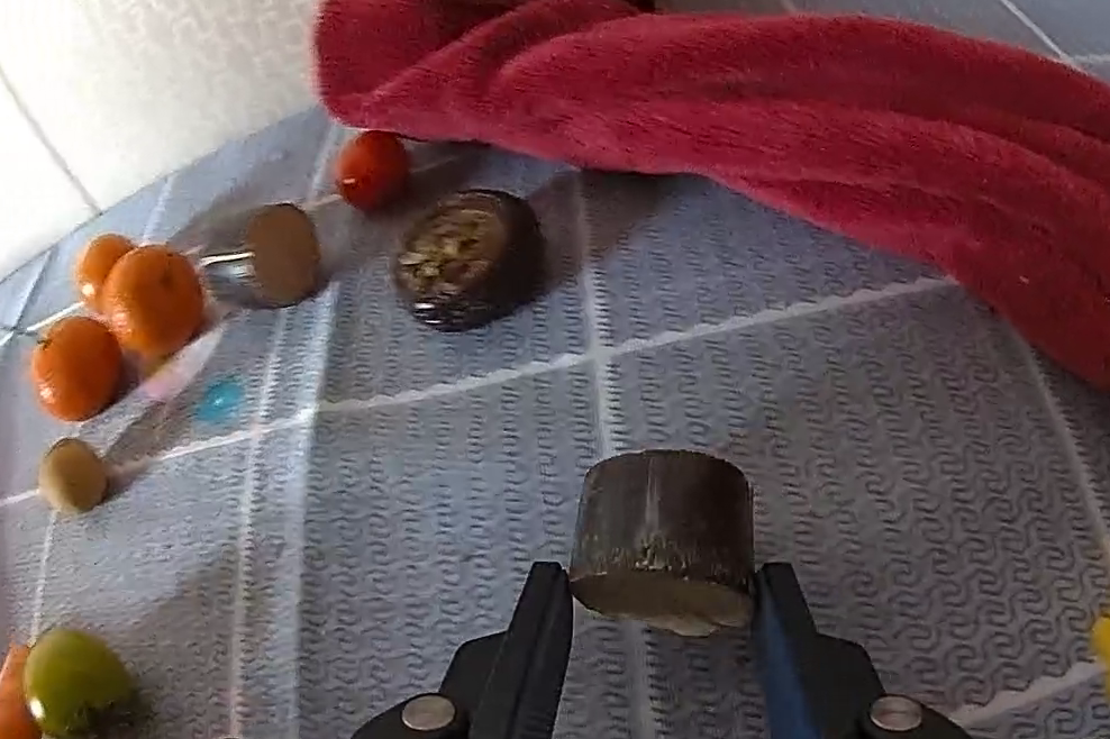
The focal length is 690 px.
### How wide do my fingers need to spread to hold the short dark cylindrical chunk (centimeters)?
around 3.1 cm

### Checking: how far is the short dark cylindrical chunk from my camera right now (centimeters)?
around 11.1 cm

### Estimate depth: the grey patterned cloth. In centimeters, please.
around 15.3 cm

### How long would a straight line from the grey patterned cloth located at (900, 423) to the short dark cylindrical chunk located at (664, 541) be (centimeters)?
around 7.1 cm

